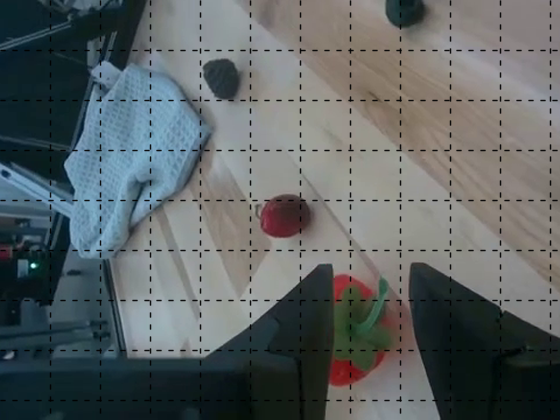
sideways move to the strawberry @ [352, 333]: left: 0.5 centimetres
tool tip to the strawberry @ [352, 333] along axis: 1.1 centimetres
